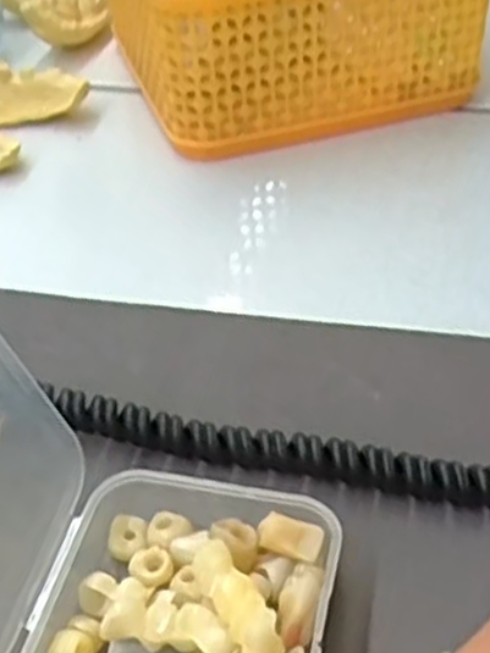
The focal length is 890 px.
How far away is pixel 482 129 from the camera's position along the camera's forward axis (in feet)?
1.144

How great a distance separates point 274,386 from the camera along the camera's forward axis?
24.1 centimetres

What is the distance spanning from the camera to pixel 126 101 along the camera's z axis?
1.192ft

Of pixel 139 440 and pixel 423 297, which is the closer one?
pixel 139 440

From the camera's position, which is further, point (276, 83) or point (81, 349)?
point (276, 83)

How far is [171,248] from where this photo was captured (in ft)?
1.022

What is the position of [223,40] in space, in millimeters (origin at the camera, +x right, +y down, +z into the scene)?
(-7, -97, 303)

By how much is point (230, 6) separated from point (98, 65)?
0.125m

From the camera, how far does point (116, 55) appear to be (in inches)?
15.61

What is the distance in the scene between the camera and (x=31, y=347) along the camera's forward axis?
0.853ft

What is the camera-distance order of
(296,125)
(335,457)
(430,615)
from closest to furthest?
(430,615), (335,457), (296,125)

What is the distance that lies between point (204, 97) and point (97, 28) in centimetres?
10.8

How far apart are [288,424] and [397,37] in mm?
167

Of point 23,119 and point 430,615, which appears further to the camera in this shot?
point 23,119

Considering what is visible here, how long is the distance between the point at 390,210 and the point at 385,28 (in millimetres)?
70

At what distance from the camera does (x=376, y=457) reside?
0.211 m

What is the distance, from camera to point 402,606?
19.2 cm

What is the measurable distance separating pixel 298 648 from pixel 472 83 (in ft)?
0.823

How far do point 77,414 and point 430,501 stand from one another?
0.291ft

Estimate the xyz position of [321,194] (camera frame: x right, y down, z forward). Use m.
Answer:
(0.027, -0.046, 0.310)

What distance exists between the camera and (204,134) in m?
0.325

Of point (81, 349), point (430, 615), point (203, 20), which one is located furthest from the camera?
point (203, 20)

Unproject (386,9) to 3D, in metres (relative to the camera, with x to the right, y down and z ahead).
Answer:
(0.050, -0.112, 0.314)
